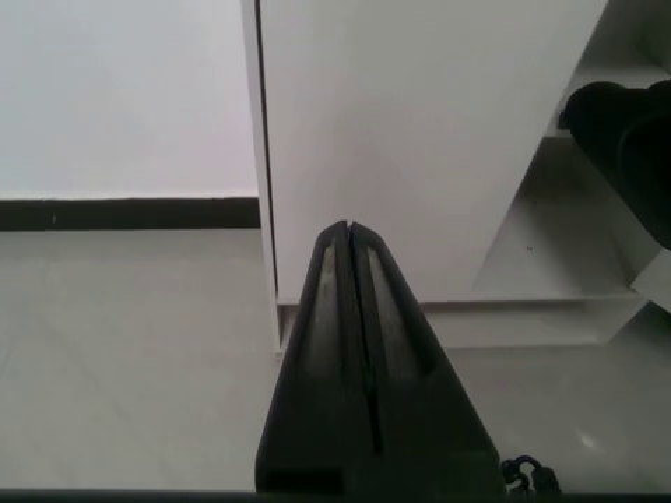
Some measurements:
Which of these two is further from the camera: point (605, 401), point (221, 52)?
Farther: point (605, 401)
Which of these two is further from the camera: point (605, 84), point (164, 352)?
Farther: point (164, 352)
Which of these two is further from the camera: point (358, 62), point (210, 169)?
Farther: point (210, 169)
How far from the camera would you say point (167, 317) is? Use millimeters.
Somewhere near 577 mm.
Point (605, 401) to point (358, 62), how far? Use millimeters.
Around 518 mm.
